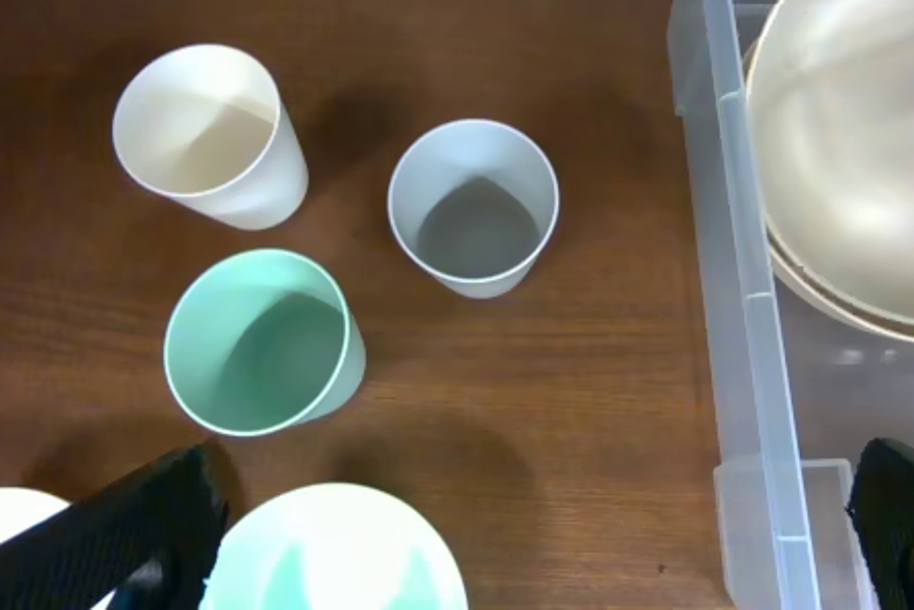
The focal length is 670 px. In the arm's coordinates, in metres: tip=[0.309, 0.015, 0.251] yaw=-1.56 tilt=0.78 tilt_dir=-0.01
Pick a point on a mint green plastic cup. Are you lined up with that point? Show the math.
Mint green plastic cup: at (262, 336)
Spot straight below the gripper: (526, 471)
Offset right in the picture ≈ -0.138 m
Offset up in the picture ≈ 0.063 m
Picture right, in the arm's axes = (cos(yaw), sin(yaw)) = (cos(-1.56), sin(-1.56)) = (0.011, -1.000)
Picture up, in the arm's axes = (-sin(yaw), cos(yaw)) = (1.000, 0.011)
Move = offset right × picture right + offset up × picture up = -0.138 × (0.011, -1.000) + 0.063 × (1.000, 0.011) = (0.061, 0.139) m
Target = tip + move = (0.309, 0.015) + (0.061, 0.139) = (0.370, 0.154) m
Length of the move = √(0.061² + 0.139²) = 0.152 m
Lined up (within 0.02 m)? 0.152 ≥ 0.02, so no
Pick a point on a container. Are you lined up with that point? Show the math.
Container: at (825, 385)
Spot straight below the gripper: (526, 471)
Offset right in the picture ≈ 0.162 m
Offset up in the picture ≈ 0.045 m
Picture right, in the arm's axes = (cos(yaw), sin(yaw)) = (cos(-1.56), sin(-1.56)) = (0.011, -1.000)
Picture up, in the arm's axes = (-sin(yaw), cos(yaw)) = (1.000, 0.011)
Move = offset right × picture right + offset up × picture up = 0.162 × (0.011, -1.000) + 0.045 × (1.000, 0.011) = (0.047, -0.162) m
Target = tip + move = (0.309, 0.015) + (0.047, -0.162) = (0.356, -0.147) m
Length of the move = √(0.047² + (-0.162)²) = 0.169 m
Lined up (within 0.02 m)? 0.169 ≥ 0.02, so no
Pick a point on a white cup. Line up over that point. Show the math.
White cup: at (207, 148)
Spot straight below the gripper: (526, 471)
Offset right in the picture ≈ -0.176 m
Offset up in the picture ≈ 0.162 m
Picture right, in the arm's axes = (cos(yaw), sin(yaw)) = (cos(-1.56), sin(-1.56)) = (0.011, -1.000)
Picture up, in the arm's axes = (-sin(yaw), cos(yaw)) = (1.000, 0.011)
Move = offset right × picture right + offset up × picture up = -0.176 × (0.011, -1.000) + 0.162 × (1.000, 0.011) = (0.160, 0.178) m
Target = tip + move = (0.309, 0.015) + (0.160, 0.178) = (0.469, 0.193) m
Length of the move = √(0.160² + 0.178²) = 0.239 m
Lined up before the move (within 0.02 m)? 0.239 ≥ 0.02, so no
